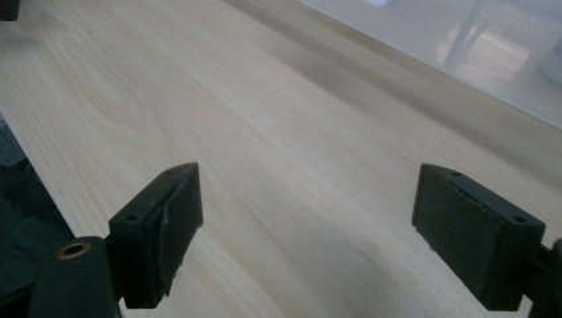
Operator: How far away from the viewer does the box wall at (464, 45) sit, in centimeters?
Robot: about 18.5 cm
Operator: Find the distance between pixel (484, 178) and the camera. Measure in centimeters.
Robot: about 14.2 cm
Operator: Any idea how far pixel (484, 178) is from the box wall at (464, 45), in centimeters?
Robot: about 9.5 cm
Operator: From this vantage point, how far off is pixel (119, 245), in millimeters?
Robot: about 64 mm
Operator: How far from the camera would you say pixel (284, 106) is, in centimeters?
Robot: about 17.5 cm
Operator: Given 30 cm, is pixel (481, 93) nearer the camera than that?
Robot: yes
